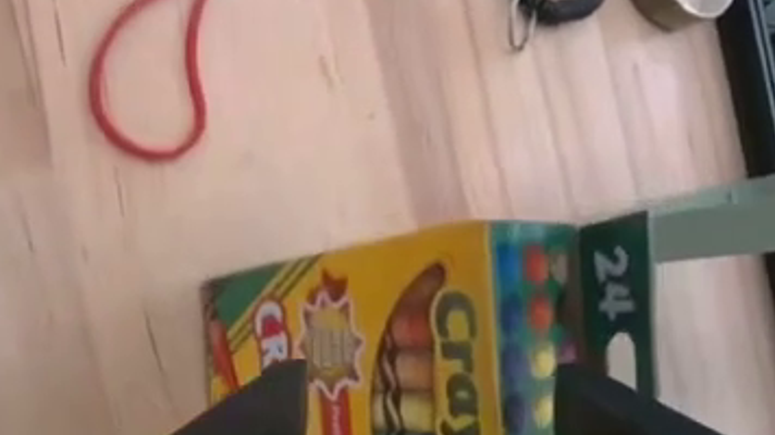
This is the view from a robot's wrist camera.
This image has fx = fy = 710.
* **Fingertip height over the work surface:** 4 inches
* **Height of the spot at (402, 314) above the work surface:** 3 inches
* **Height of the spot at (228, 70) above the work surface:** 0 inches
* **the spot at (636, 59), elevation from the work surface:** 0 inches
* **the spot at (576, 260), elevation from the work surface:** 4 inches
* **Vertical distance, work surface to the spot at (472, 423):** 4 inches
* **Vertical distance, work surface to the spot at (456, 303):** 4 inches
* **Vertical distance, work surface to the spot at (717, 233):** 3 inches
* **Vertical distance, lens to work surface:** 7 inches
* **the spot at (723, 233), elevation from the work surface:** 3 inches
